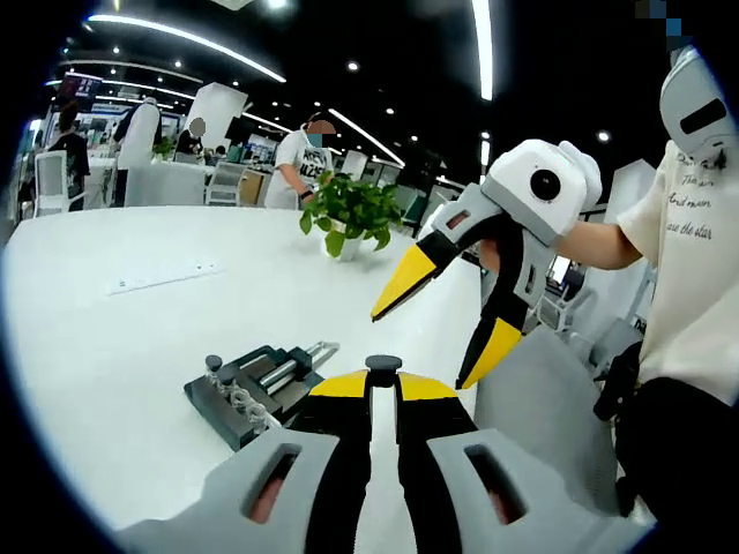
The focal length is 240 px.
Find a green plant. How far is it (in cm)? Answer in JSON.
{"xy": [365, 207], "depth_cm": 74.6}
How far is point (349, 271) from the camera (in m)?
0.745
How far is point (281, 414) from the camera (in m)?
0.198
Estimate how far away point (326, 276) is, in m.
0.648
